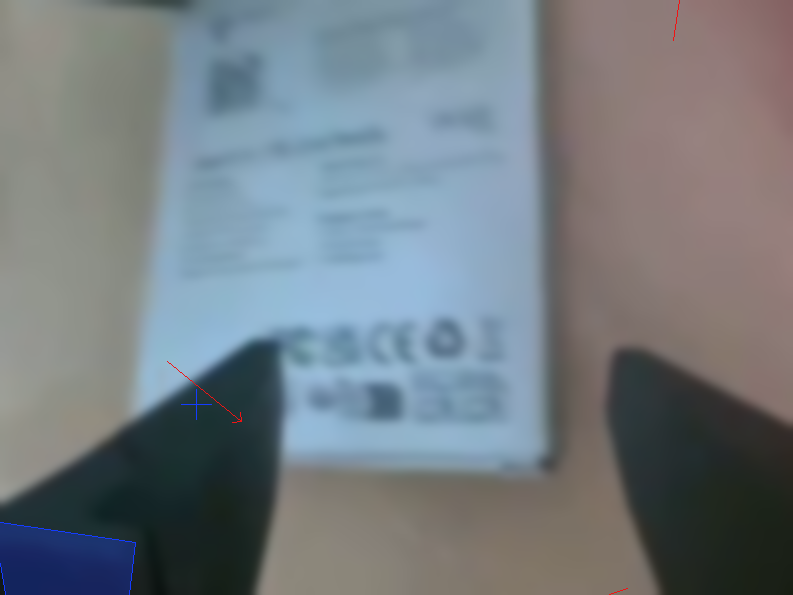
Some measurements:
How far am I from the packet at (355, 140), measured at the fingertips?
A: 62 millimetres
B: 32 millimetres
A
